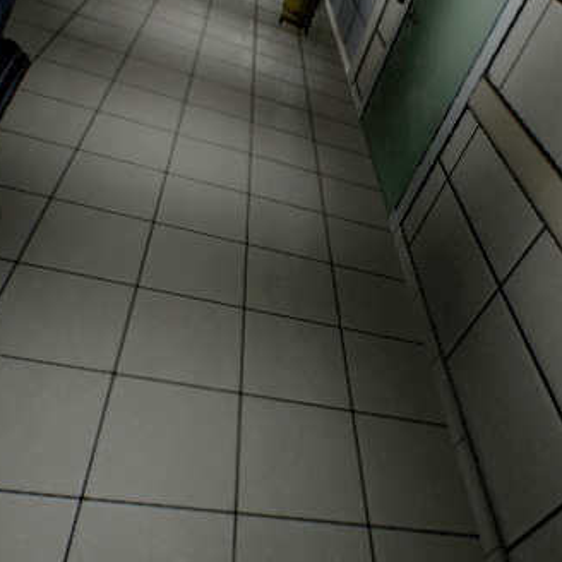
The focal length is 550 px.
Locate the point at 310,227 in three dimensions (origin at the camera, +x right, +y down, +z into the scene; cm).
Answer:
(19, -33, 335)

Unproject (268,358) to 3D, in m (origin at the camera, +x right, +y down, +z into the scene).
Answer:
(-0.05, 0.35, 2.46)

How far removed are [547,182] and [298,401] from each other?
135 centimetres

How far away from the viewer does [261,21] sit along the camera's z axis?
6042mm

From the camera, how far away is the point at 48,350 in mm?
2163

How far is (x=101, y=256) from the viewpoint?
2.62m

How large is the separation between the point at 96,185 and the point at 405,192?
1867mm

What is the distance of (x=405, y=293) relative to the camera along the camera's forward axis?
314 cm

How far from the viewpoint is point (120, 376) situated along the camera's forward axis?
2.17m

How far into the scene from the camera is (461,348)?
8.36 feet

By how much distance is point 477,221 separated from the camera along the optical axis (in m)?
2.65

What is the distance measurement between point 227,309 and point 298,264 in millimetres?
596

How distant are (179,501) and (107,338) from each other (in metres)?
0.74

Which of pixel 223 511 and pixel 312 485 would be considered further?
pixel 312 485

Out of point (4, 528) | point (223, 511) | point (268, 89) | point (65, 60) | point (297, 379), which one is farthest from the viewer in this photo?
point (268, 89)

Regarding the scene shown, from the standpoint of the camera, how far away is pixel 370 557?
193 cm

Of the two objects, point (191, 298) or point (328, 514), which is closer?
point (328, 514)

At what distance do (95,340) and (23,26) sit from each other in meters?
3.00

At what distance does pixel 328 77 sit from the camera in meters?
5.40

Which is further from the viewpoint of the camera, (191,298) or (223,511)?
(191,298)

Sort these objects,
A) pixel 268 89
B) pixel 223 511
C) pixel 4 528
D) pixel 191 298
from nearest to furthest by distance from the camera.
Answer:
pixel 4 528 < pixel 223 511 < pixel 191 298 < pixel 268 89

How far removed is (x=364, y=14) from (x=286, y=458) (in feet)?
16.1

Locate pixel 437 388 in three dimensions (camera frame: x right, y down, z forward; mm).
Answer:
(775, 523, 2644)
